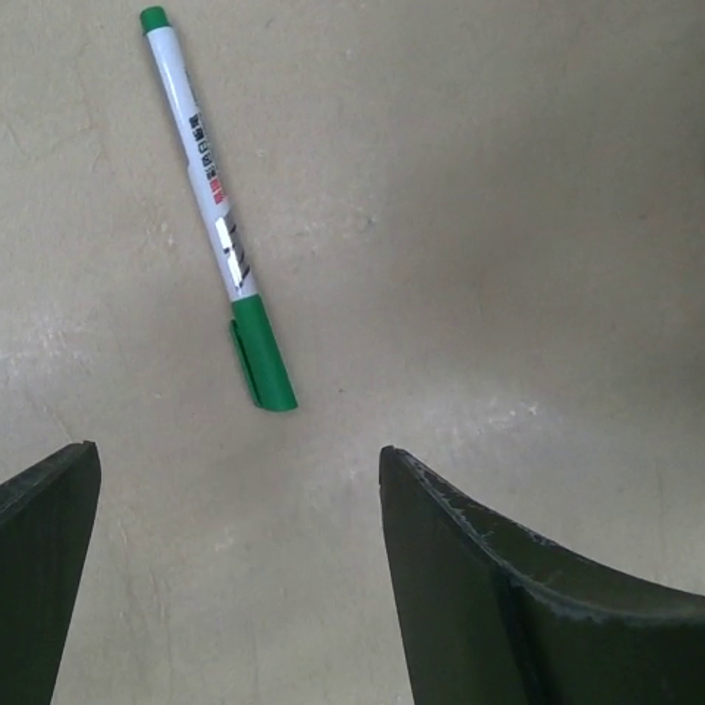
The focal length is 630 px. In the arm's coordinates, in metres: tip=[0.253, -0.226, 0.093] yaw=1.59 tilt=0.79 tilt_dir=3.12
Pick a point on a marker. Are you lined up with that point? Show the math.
Marker: pixel (266, 375)
Where the gripper would land if lowered straight down: (236, 413)
Error right in the picture ≈ 0.010 m
Error up in the picture ≈ 0.015 m
Picture right, in the arm's axes = (cos(yaw), sin(yaw)) = (cos(1.59), sin(1.59)) = (-0.019, 1.000)
Picture up, in the arm's axes = (-sin(yaw), cos(yaw)) = (-1.000, -0.019)
Move = error right × picture right + error up × picture up = 0.010 × (-0.019, 1.000) + 0.015 × (-1.000, -0.019) = (-0.015, 0.010) m
Goal = tip + move = (0.253, -0.226) + (-0.015, 0.010) = (0.238, -0.216) m
Distance to move = √((-0.015)² + 0.010²) = 0.018 m
Lined up (within 0.02 m)? 0.018 < 0.02, so yes
